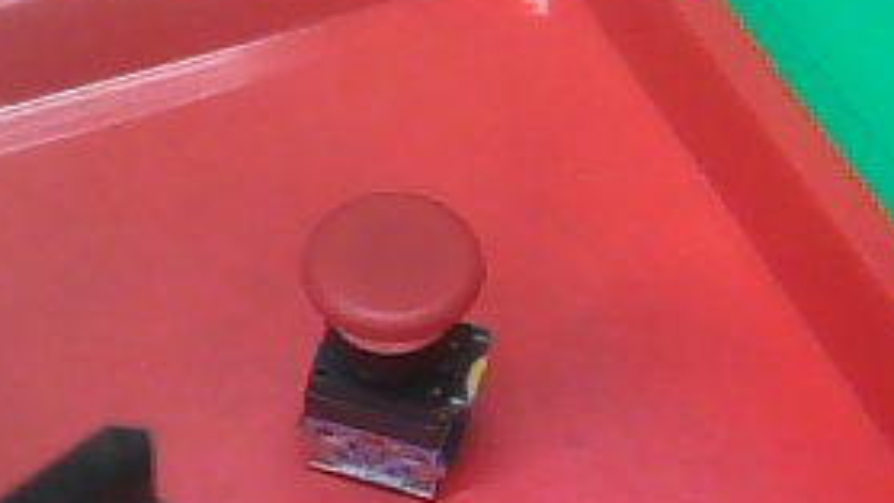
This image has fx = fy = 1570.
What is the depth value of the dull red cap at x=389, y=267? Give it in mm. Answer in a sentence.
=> From the viewpoint of this photo, the dull red cap at x=389, y=267 is 330 millimetres away.
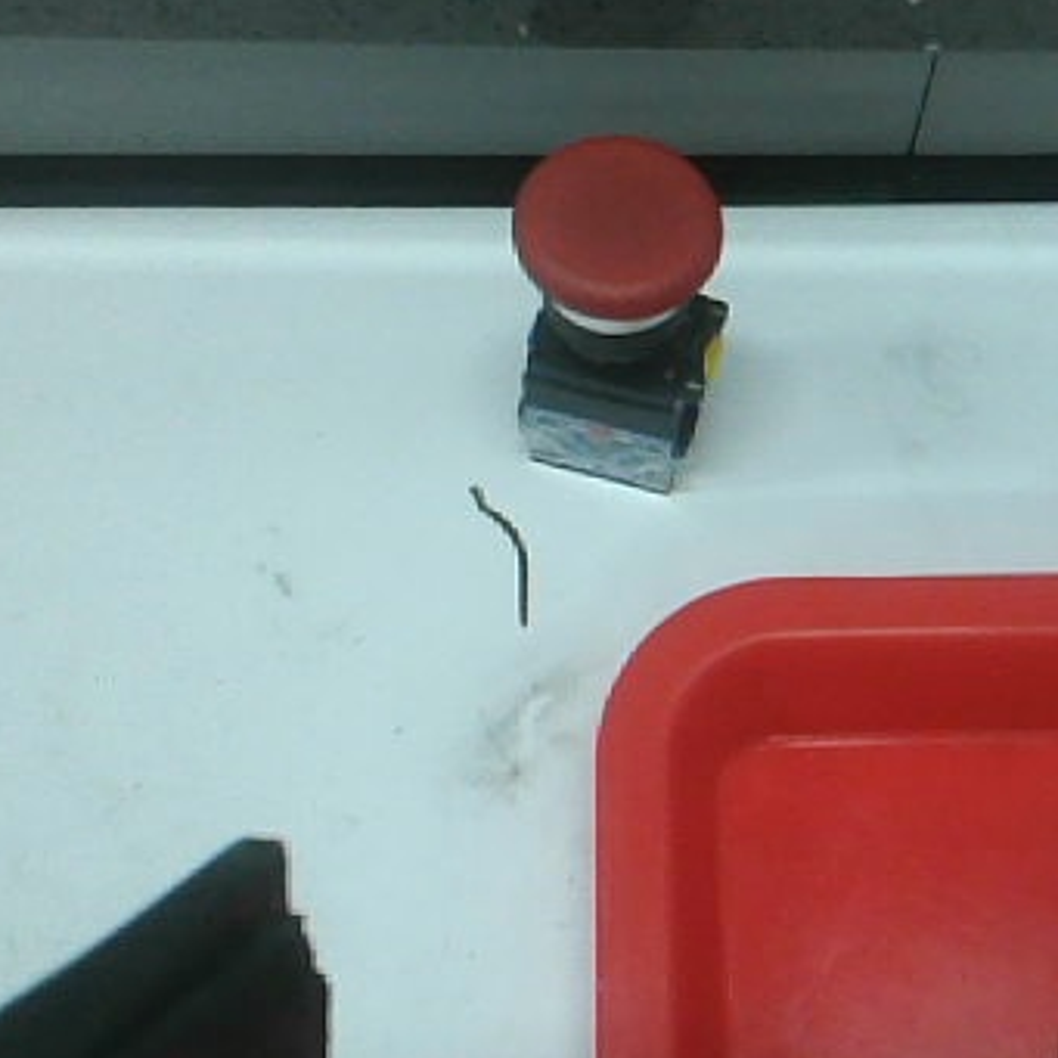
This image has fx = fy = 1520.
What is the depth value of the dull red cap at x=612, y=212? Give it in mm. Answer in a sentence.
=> From the viewpoint of this photo, the dull red cap at x=612, y=212 is 276 millimetres away.
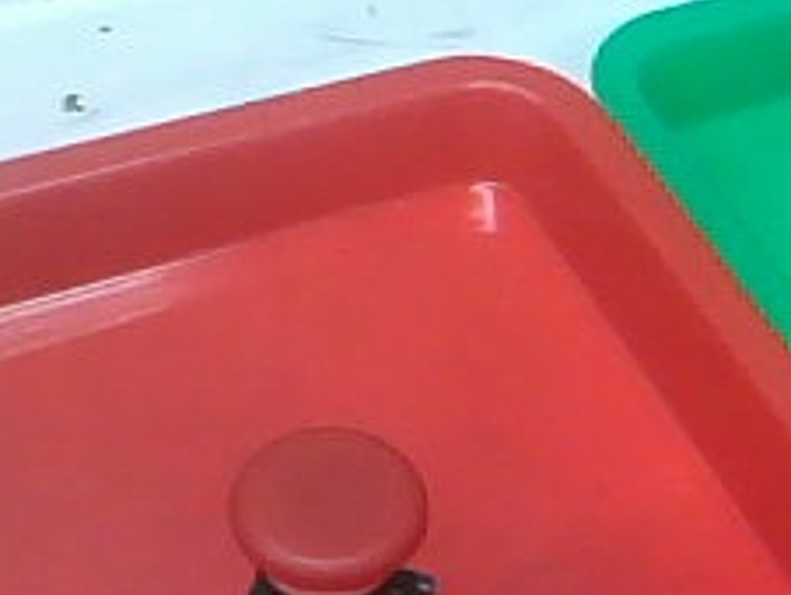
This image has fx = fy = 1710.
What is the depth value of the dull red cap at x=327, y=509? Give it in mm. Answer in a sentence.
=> From the viewpoint of this photo, the dull red cap at x=327, y=509 is 330 millimetres away.
